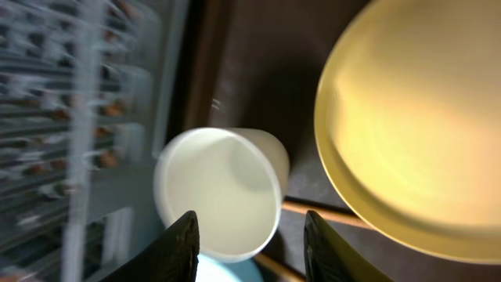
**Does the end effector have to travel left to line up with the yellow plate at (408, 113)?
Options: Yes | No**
No

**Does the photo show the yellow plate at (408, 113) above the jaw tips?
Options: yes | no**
yes

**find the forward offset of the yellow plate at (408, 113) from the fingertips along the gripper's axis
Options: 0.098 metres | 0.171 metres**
0.098 metres

